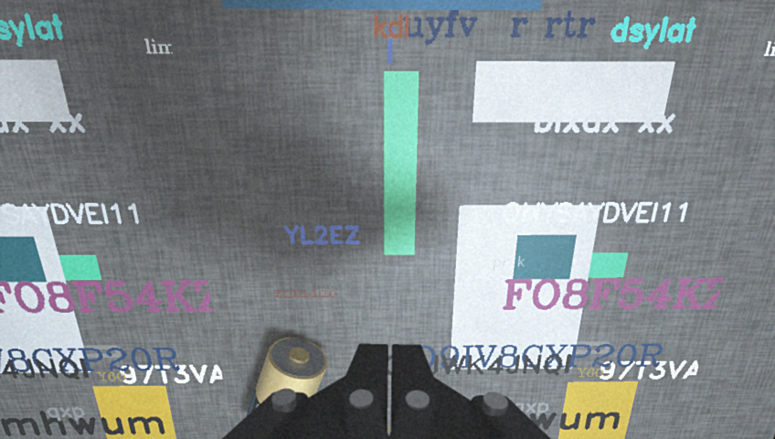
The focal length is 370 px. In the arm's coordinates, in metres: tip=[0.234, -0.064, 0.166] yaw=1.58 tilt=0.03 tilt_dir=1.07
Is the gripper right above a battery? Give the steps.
Battery: pixel (290, 369)
Spot straight below the gripper: (386, 265)
Error right in the image ≈ -0.040 m
Error up in the image ≈ -0.037 m
Image right, in the arm's axes = (cos(yaw), sin(yaw)) = (cos(1.58), sin(1.58)) = (-0.009, 1.000)
Image up, in the arm's axes = (-sin(yaw), cos(yaw)) = (-1.000, -0.009)
Move = error right · image right + error up · image up = -0.040 · (-0.009, 1.000) + (-0.037) · (-1.000, -0.009) = (0.037, -0.040) m
New position = tip + move = (0.234, -0.064) + (0.037, -0.040) = (0.271, -0.104) m
Length of the move = √(0.037² + (-0.040)²) = 0.054 m
Lined up (within 0.02 m)? 0.054 ≥ 0.02, so no
